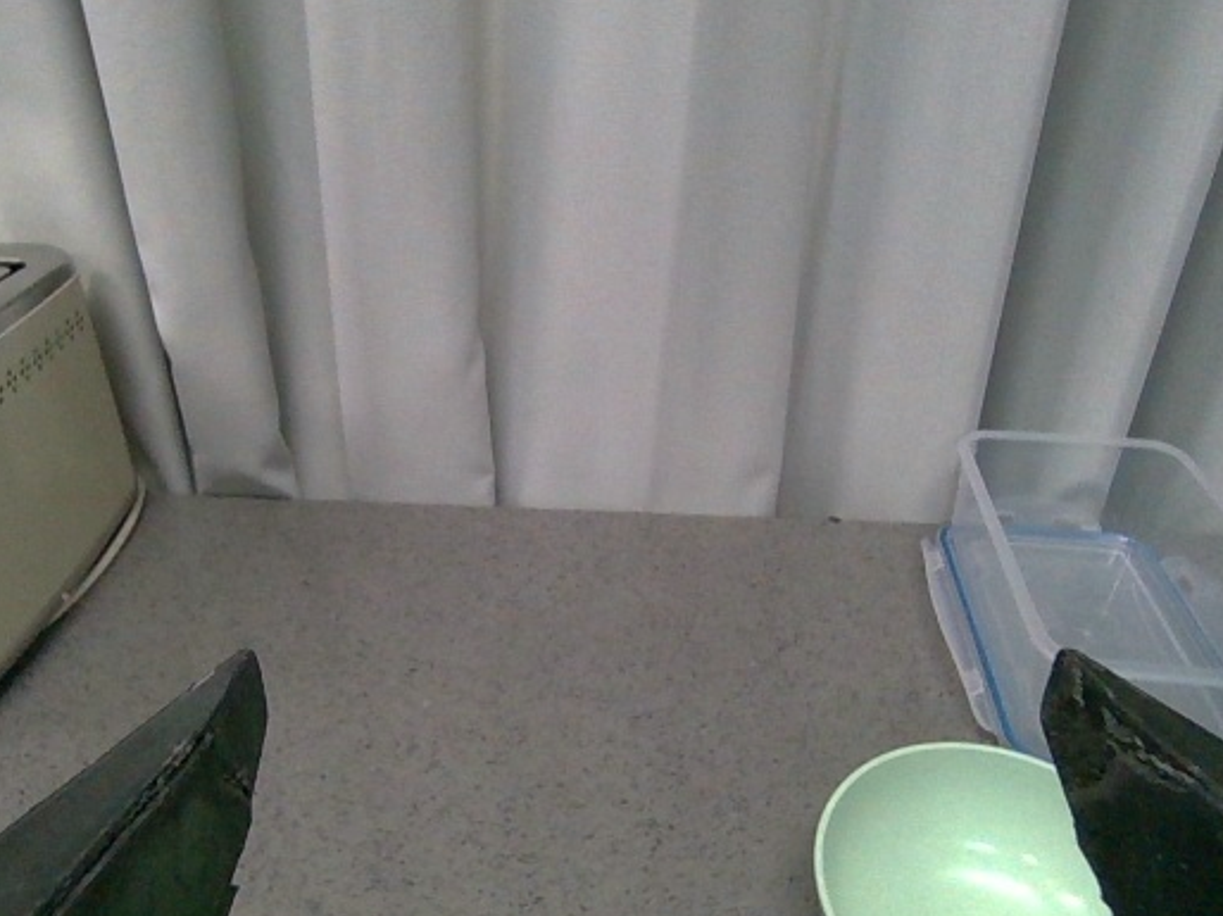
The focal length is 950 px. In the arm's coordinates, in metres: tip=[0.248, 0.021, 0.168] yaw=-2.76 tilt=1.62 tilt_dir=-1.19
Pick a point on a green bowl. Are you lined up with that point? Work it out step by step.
Green bowl: pixel (974, 888)
Spot straight below the gripper: below the picture
Error right in the picture ≈ 0.156 m
Error up in the picture ≈ 0.187 m
Picture right, in the arm's axes = (cos(yaw), sin(yaw)) = (cos(-2.76), sin(-2.76)) = (-0.928, -0.372)
Picture up, in the arm's axes = (-sin(yaw), cos(yaw)) = (0.372, -0.928)
Move = error right * picture right + error up * picture up = 0.156 * (-0.928, -0.372) + 0.187 * (0.372, -0.928) = (-0.075, -0.232) m
Goal = tip + move = (0.248, 0.021) + (-0.075, -0.232) = (0.173, -0.211) m
Length of the move = sqrt((-0.075)^2 + (-0.232)^2) = 0.244 m
Lined up (within 0.02 m)? 0.244 >= 0.02, so no
